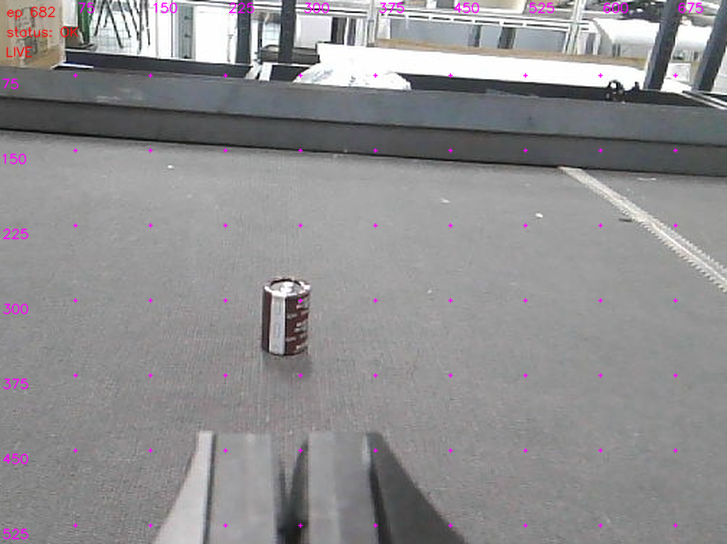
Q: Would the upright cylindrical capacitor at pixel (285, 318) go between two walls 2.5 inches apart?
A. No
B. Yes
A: B.
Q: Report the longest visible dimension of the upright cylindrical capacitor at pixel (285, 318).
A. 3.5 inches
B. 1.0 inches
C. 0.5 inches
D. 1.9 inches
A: D.
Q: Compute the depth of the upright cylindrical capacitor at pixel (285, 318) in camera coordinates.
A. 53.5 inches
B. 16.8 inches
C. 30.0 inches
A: B.
